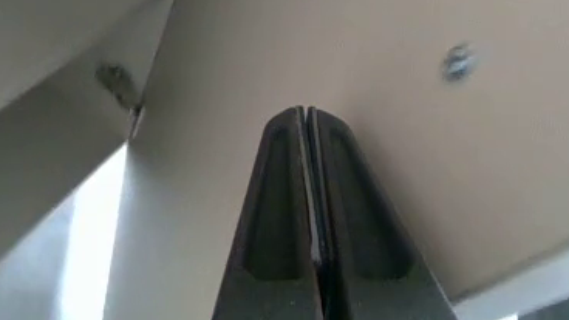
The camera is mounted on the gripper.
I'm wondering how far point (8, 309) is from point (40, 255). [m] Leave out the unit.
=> 0.077
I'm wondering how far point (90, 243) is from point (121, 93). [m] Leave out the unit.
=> 0.252
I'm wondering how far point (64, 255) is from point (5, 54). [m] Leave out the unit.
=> 0.416
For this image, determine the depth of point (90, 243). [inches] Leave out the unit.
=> 27.5
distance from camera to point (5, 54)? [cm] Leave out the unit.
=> 32.7
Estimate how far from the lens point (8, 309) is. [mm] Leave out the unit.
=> 610
